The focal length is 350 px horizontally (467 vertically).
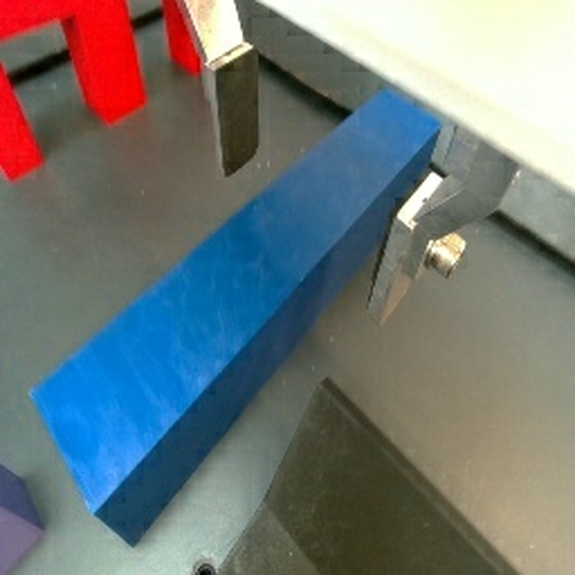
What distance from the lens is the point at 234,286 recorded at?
0.126 meters

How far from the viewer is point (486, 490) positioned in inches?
5.23

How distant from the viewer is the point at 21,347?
0.152 m

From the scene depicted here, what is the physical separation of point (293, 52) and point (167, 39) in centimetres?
10.9

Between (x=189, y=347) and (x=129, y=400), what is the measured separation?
0.070 feet

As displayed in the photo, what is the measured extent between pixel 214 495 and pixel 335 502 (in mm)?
46

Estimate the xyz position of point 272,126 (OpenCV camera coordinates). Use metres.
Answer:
(-0.005, -0.083, 0.237)

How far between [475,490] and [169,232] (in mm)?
165

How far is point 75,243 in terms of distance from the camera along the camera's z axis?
181 millimetres

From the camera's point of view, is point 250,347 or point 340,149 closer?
point 250,347

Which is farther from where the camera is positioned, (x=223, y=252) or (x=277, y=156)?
(x=277, y=156)

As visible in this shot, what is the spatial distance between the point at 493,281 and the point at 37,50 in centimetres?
33.0

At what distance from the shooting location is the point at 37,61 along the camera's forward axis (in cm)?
25.0

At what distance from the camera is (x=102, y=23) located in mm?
201

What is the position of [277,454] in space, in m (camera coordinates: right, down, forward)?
(-0.001, 0.048, 0.136)

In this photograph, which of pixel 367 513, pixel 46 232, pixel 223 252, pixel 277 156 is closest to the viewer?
pixel 367 513

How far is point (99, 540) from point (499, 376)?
168mm

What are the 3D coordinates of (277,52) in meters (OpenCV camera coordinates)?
(-0.003, -0.137, 0.269)

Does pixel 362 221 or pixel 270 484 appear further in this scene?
pixel 362 221

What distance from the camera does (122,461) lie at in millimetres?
96

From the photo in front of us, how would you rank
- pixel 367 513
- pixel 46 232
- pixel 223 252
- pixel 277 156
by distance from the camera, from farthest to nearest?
pixel 277 156 > pixel 46 232 > pixel 223 252 > pixel 367 513

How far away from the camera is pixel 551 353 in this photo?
0.537 ft

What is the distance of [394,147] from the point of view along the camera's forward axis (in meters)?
0.171
